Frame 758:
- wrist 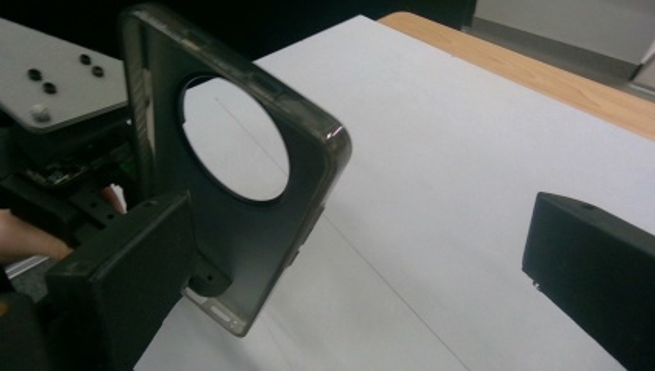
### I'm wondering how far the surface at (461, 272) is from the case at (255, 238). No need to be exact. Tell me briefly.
Estimated: 18 cm.

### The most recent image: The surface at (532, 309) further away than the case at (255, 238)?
yes

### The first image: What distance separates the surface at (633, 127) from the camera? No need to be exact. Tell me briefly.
About 37 cm from the camera.

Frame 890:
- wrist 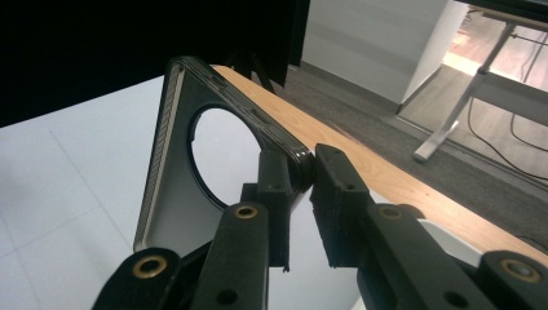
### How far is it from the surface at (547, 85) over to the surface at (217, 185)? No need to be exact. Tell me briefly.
Estimated: 277 cm.

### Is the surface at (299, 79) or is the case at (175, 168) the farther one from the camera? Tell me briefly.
the surface at (299, 79)

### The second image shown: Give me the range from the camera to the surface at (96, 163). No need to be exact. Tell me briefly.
Approximately 42 cm.

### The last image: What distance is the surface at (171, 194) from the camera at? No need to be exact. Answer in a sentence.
I'd estimate 16 cm.

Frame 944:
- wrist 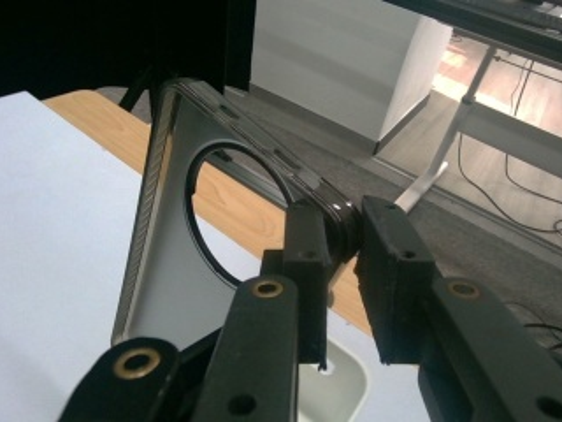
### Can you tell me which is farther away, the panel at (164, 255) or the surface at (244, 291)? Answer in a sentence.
The panel at (164, 255) is deeper.

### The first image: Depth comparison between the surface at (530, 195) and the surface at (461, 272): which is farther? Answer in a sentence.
My answer is the surface at (530, 195).

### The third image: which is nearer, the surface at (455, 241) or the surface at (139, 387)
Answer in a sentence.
The surface at (139, 387) is the nearer one.

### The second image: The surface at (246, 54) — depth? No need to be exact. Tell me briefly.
About 160 cm.

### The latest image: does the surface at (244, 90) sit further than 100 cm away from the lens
yes

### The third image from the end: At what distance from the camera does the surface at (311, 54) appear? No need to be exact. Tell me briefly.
Somewhere near 51 cm.

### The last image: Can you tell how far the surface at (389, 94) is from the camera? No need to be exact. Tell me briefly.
About 159 cm.

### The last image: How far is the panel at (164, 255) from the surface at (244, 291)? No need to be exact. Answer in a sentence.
I'd say 10 cm.

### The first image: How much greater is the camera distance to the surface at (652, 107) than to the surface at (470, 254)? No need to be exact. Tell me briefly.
Approximately 12 cm.

